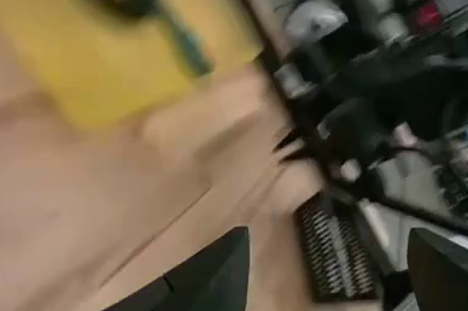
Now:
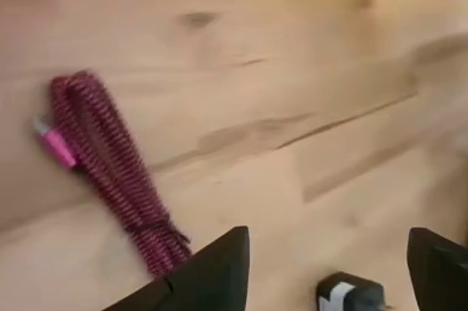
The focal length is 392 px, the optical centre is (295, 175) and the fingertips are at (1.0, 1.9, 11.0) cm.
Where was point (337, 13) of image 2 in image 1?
[117, 146]
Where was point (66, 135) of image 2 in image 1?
out of view
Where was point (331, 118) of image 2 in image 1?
[145, 236]
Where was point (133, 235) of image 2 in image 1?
out of view
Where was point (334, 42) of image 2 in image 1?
[123, 171]
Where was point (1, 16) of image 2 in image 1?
out of view
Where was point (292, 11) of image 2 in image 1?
[73, 158]
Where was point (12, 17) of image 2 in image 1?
out of view
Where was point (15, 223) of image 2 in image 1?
out of view
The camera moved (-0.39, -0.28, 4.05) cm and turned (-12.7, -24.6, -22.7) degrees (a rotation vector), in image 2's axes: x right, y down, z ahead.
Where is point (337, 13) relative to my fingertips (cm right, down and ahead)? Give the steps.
In image 1: (117, 146)
Lens distortion: small
Without the rotation = (117, 146) rotated by (12.7, 24.6, 22.7) degrees = (329, 30)
Parallax in y = 30 - 13 = 17 px
Pixels from centre = 30 - 175 = -145 px
Depth = (focal length * move down - pixels from centre * move ahead) / parallax = (392 * (-0.28) - (-145) * 4.05) / 17 = (-109.76 - (-587.25)) / 17 = 477.49 / 17 = 28.1 cm
Right of the camera = (x - centre x) * depth / focal length = (337 - 295) * 28.1 / 392 = 3.0 cm
Down from the camera = (y - centre y) * depth / focal length = (13 - 175) * 28.1 / 392 = -11.6 cm
Offset = (right, down, depth) - fingertips = (3.0, -11.6, 28.1) - (1.0, 1.9, 11.0) = (2.0, -13.5, 17.1) cm
Between the fingers? no
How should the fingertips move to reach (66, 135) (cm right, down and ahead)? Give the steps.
In image 1: out of view, so can't triangulate
Depth by eye ≈ 16.8 cm
Right of the camera = (x - centre x) * depth / focal length = (66 - 295) * 16.8 / 392 = -9.8 cm
Down from the camera = (y - centre y) * depth / focal length = (135 - 175) * 16.8 / 392 = -1.7 cm
Offset = (right, down, depth) - fingertips = (-9.8, -1.7, 16.8) - (1.0, 1.9, 11.0) = (-10.8, -3.6, 5.8) cm
Between the fingers? no
